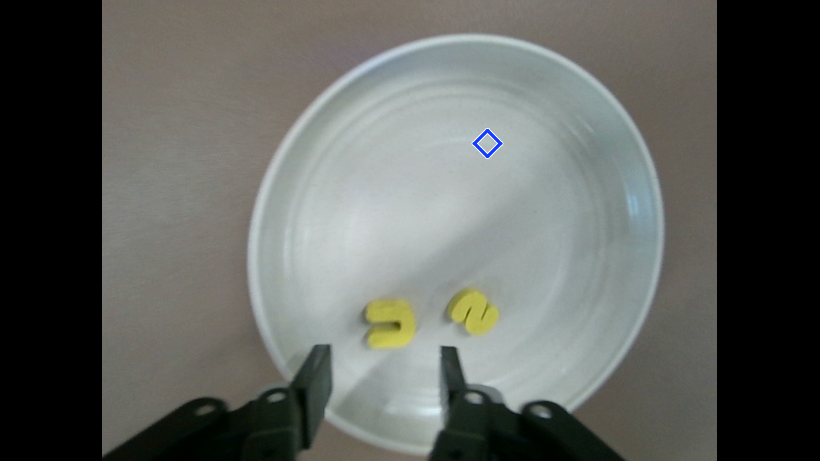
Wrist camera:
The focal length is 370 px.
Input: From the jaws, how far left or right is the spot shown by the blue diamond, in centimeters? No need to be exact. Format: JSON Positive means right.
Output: {"right_cm": 5}
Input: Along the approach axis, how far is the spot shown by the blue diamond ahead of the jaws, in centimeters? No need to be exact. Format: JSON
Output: {"value_cm": 3}
